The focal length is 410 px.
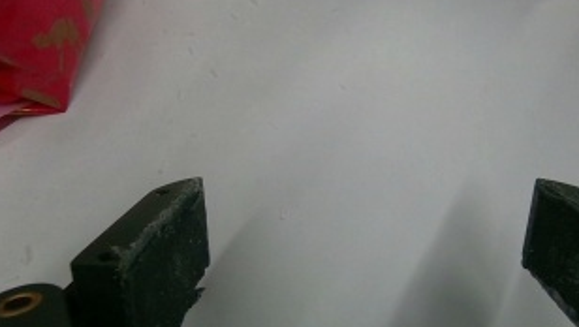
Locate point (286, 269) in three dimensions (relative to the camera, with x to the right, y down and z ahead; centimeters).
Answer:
(0.0, 2.9, 11.3)

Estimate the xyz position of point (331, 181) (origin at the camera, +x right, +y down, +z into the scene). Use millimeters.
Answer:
(14, 6, 127)

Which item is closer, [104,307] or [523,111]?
[104,307]

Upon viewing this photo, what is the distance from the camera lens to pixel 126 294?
64 millimetres

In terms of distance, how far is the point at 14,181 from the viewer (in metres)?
0.123

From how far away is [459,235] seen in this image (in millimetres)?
118

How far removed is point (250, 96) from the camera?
144 mm

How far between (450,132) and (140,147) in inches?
4.02

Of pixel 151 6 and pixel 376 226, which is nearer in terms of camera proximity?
pixel 376 226

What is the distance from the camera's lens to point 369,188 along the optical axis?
0.126 metres

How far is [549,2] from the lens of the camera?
0.177 meters

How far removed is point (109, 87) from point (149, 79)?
0.013m

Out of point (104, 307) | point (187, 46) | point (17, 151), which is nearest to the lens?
point (104, 307)

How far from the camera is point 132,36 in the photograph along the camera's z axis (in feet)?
0.512

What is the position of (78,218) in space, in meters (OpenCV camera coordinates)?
(-0.058, 0.015, 0.118)

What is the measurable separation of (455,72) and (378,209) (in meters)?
0.069

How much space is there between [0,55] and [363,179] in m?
0.104

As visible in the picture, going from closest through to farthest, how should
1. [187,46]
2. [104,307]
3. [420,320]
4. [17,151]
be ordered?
[104,307]
[420,320]
[17,151]
[187,46]

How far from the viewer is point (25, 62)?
0.386 feet

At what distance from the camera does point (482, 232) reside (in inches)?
4.67

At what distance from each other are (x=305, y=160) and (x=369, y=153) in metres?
0.021

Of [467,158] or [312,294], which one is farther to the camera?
[467,158]

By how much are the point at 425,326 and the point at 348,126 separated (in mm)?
67
